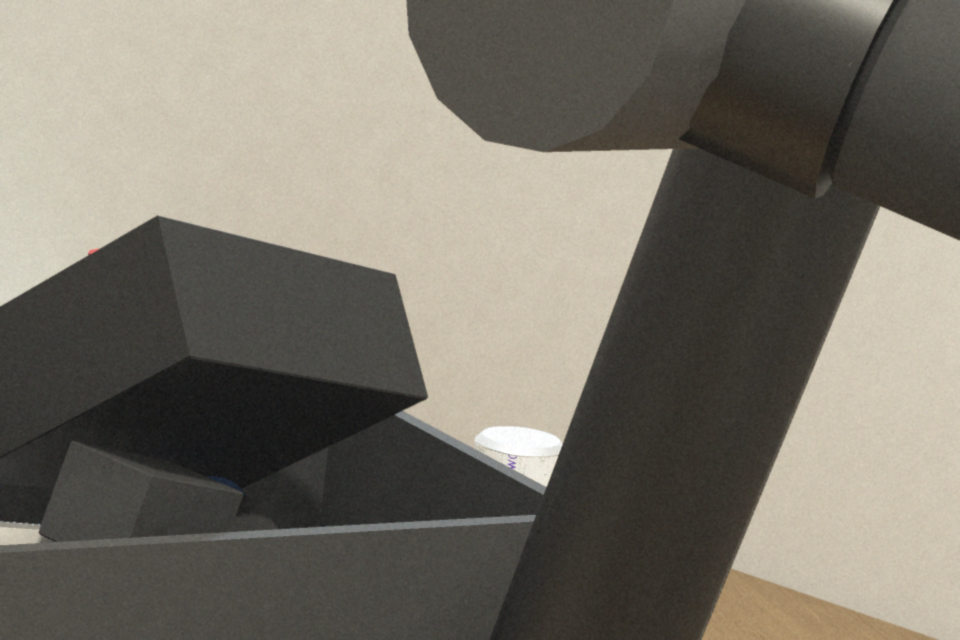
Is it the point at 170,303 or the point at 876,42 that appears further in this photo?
the point at 170,303

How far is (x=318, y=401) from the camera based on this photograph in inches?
41.00

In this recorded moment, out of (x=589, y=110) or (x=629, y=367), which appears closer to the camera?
(x=589, y=110)

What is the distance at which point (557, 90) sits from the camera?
59.3 centimetres

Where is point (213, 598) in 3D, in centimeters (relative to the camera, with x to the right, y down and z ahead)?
(-11.0, 11.5, 92.1)

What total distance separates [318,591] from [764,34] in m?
0.429

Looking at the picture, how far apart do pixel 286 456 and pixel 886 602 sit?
136.17 inches

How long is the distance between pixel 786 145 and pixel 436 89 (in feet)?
0.322

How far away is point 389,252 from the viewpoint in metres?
5.229

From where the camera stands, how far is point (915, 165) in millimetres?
590

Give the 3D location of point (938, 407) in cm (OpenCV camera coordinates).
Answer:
(88.5, 16.9, 430.6)

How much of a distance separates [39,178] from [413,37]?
18.288 ft

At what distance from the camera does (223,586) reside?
3.025 ft

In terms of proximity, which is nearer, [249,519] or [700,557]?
[700,557]

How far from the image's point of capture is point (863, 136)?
0.593 m

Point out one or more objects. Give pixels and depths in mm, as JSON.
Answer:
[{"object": "box", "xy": [200, 355], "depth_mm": 948}]

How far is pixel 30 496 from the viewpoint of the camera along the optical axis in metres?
1.142

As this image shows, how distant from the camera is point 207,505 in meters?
1.003
